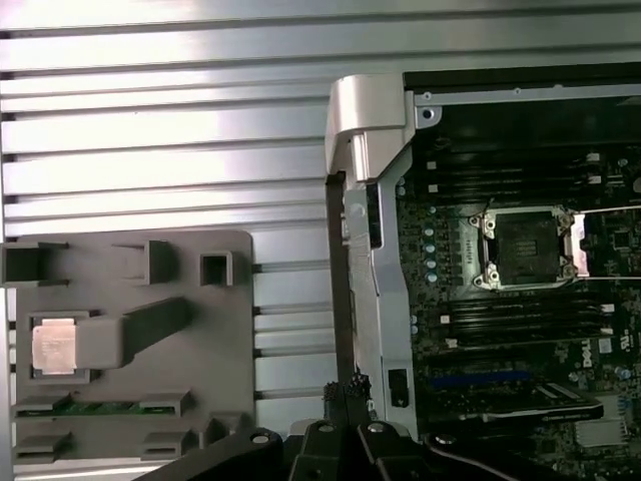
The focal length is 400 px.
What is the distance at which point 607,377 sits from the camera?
362mm

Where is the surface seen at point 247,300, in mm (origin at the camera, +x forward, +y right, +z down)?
(371, -67, 51)

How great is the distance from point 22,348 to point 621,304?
558mm

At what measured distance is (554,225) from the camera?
1.188 ft

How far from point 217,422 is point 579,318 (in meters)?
0.342

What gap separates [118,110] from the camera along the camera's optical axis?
14.92 inches

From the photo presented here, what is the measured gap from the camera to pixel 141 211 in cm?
37.7

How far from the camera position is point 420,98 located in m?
0.214

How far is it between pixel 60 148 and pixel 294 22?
0.257 meters

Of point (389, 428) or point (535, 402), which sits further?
point (535, 402)

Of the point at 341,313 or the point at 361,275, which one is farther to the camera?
the point at 341,313

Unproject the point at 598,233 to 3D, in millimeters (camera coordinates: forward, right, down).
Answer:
(367, 261, -11)

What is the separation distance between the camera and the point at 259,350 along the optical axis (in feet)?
1.236

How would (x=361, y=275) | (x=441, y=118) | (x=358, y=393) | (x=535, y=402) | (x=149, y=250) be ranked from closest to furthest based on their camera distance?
1. (x=358, y=393)
2. (x=441, y=118)
3. (x=361, y=275)
4. (x=535, y=402)
5. (x=149, y=250)

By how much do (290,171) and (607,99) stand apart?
0.247 metres

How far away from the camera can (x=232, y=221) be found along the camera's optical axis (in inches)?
14.89

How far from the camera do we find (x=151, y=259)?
33.6cm

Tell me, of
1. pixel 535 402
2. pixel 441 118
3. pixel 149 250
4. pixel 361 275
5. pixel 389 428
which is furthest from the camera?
pixel 149 250

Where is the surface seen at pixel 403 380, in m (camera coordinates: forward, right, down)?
(0.209, 0.044, 0.071)

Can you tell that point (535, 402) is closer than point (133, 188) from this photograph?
Yes

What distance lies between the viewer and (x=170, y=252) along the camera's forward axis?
37.1 centimetres

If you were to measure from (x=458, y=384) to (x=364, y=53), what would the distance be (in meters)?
0.319
